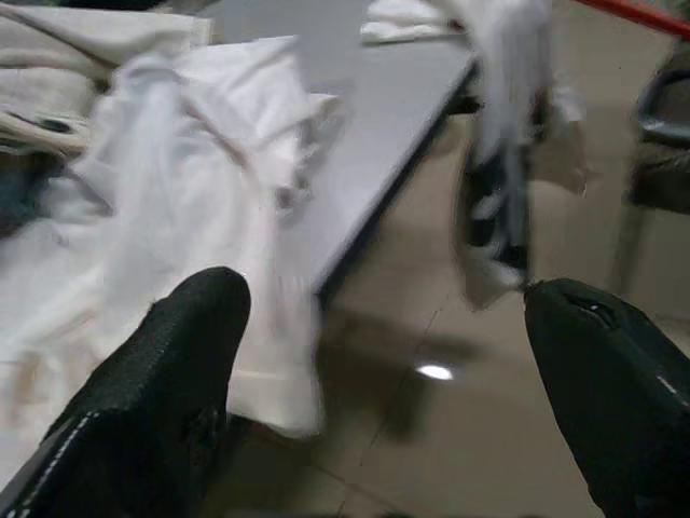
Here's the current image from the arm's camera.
The picture puts the grey table at (377, 109) at a depth of 317 millimetres.
The picture puts the spot at pixel (130, 343) at a depth of 67 millimetres.
The picture puts the spot at pixel (574, 408) at a depth of 81 millimetres.
The picture puts the spot at pixel (509, 191) at a depth of 399 millimetres.
The picture puts the spot at pixel (458, 19) at a depth of 357 millimetres.
